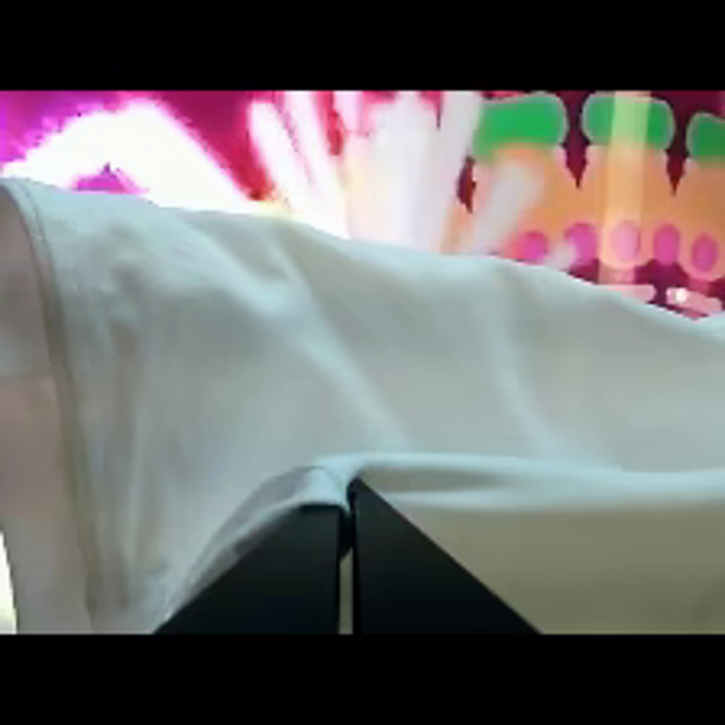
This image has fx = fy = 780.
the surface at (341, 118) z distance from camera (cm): 28
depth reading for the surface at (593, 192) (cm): 33
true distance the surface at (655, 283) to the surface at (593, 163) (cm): 6
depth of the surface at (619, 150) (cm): 33
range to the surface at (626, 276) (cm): 34
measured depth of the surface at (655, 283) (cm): 35
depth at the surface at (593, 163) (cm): 33
